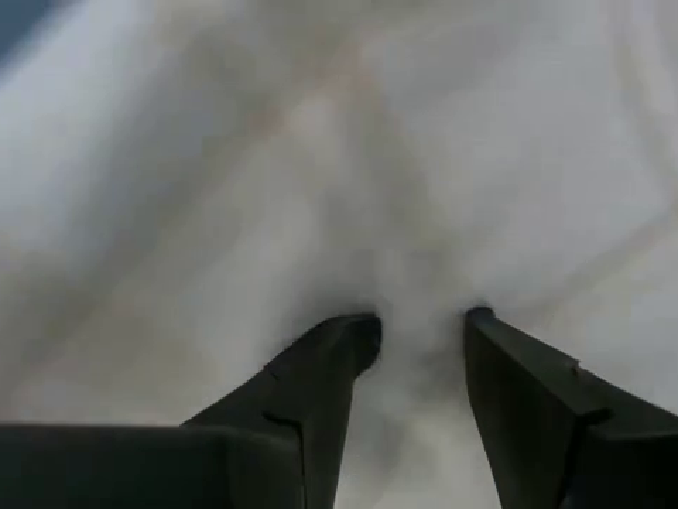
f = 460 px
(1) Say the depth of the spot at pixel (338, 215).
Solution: 0.096 m
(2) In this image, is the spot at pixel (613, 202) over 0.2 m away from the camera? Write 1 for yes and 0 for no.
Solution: 0
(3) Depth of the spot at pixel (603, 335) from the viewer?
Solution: 0.110 m
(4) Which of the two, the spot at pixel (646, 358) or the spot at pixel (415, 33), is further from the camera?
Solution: The spot at pixel (646, 358)
